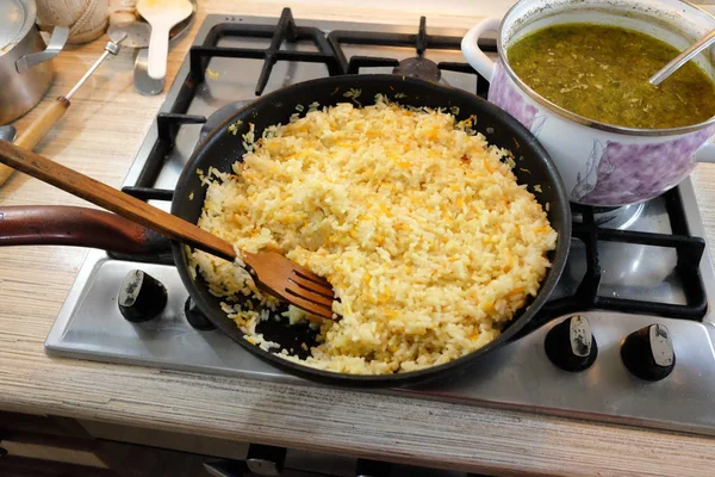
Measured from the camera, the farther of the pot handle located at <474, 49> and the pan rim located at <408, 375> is the pot handle.
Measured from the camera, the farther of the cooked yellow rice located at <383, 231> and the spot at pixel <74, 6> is the spot at pixel <74, 6>.
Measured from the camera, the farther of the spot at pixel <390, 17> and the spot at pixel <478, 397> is the spot at pixel <390, 17>.
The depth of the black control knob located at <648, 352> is 533 mm.
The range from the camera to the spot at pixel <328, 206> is 588 mm.
